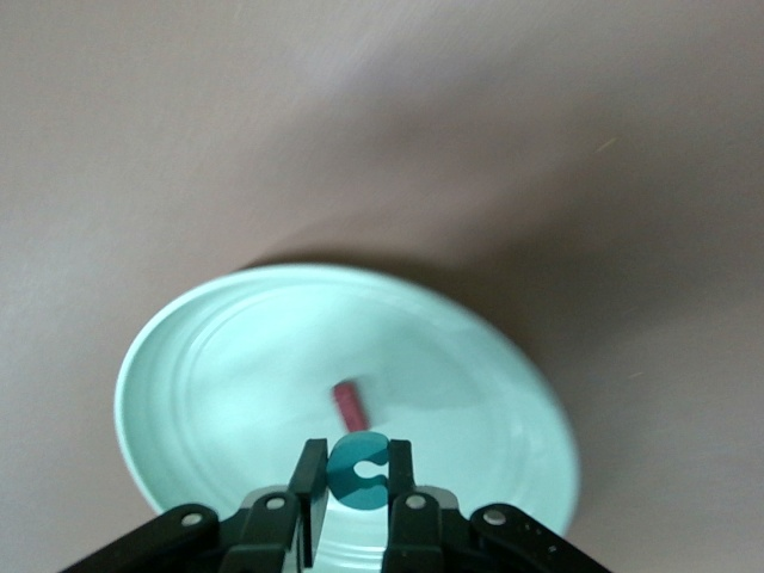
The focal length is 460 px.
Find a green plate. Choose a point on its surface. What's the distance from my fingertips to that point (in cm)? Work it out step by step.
Where the fingertips would meet: pixel (356, 466), depth ~ 16.4 cm
Green plate: pixel (229, 375), depth ~ 20.4 cm
Ahead = object depth - fingertip depth = 20.4 - 16.4 = 4.0 cm
Right of the fingertips ~ -5.8 cm
Down from the fingertips ~ -2.5 cm
Straight-line distance = sqrt(ahead**2 + right**2 + down**2) = sqrt(4.0**2 + (-5.8)**2 + (-2.5)**2) = 7.5 cm
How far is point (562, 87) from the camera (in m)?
0.141
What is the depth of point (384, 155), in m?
0.158
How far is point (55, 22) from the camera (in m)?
0.155
